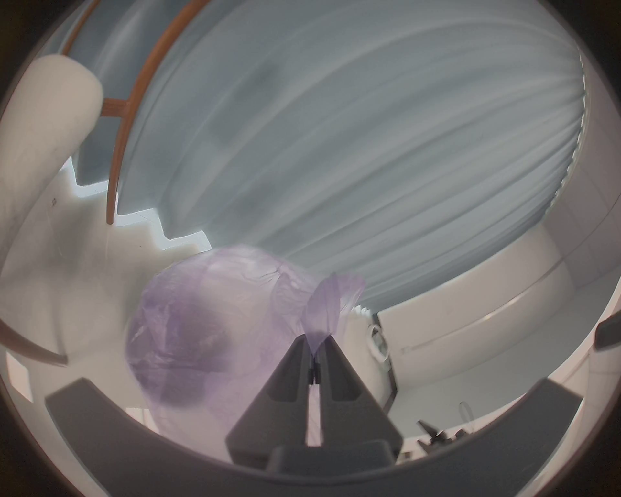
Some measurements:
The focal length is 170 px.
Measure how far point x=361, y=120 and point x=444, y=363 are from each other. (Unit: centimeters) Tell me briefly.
Close to 258 cm.
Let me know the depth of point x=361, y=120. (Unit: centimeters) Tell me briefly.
35 cm.
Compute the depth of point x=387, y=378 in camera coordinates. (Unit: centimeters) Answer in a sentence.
Point x=387, y=378 sits about 168 cm away.
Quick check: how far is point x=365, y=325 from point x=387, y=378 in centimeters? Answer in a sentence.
My estimate is 81 cm.
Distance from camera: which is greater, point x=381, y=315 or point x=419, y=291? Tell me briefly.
Probably point x=381, y=315.
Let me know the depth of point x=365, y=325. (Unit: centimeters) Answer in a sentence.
Its depth is about 180 cm.
